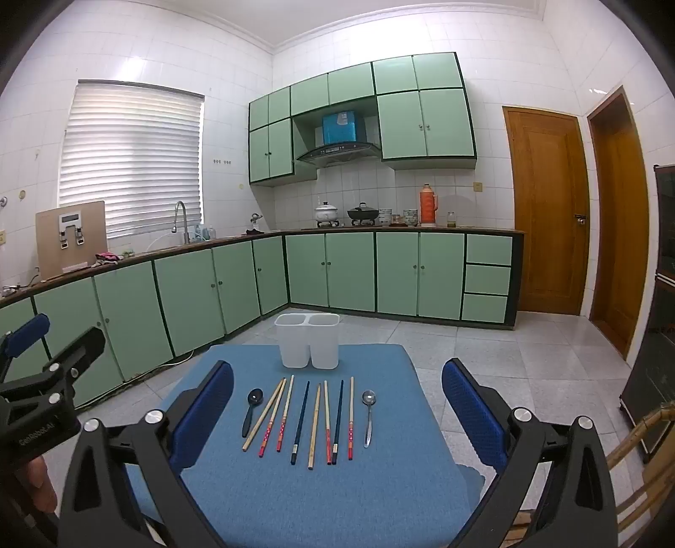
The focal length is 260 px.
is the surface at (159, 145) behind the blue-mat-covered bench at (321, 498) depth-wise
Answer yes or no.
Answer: Yes
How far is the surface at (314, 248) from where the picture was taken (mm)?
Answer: 2388 millimeters
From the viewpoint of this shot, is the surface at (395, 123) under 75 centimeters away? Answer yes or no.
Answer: No
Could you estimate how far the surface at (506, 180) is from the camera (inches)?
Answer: 74.8 inches
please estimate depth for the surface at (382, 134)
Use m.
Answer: 1.909 meters
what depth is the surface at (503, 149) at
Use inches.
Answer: 71.8 inches
